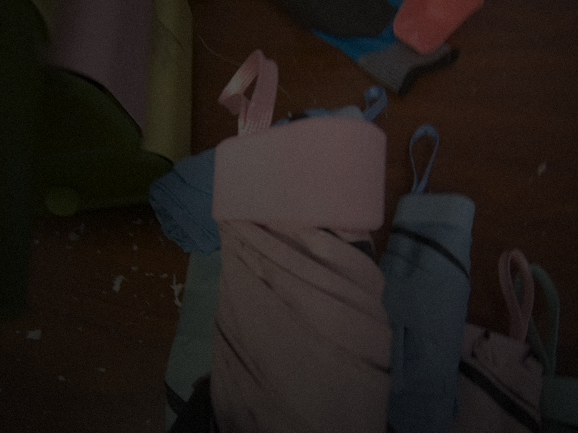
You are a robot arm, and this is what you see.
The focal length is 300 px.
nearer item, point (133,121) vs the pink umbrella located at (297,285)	pink umbrella located at (297,285)
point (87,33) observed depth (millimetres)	164
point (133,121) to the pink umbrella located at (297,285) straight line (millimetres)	191
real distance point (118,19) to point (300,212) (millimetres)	204
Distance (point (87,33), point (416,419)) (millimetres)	277
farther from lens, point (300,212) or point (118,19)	point (118,19)
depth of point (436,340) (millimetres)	192
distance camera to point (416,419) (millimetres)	175
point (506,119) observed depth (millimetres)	303
